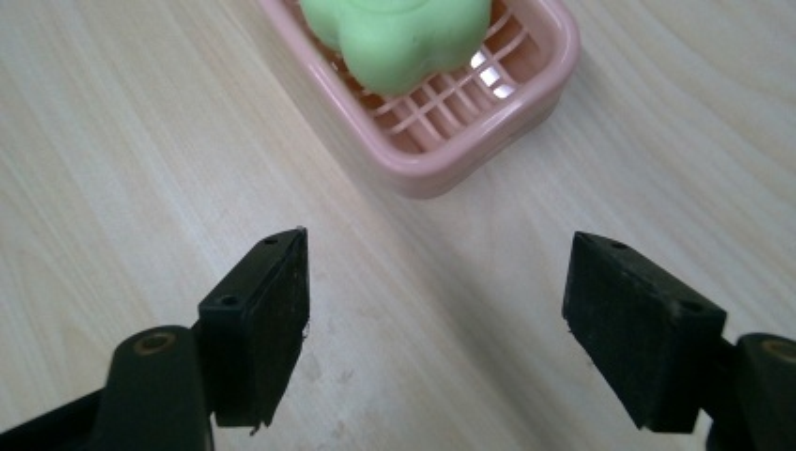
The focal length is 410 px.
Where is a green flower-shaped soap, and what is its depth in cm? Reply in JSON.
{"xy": [402, 40], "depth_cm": 12.7}
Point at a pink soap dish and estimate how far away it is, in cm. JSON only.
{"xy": [428, 134], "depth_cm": 16.1}
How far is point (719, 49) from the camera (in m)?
0.162
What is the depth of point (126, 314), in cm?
17.7
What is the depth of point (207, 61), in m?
0.186
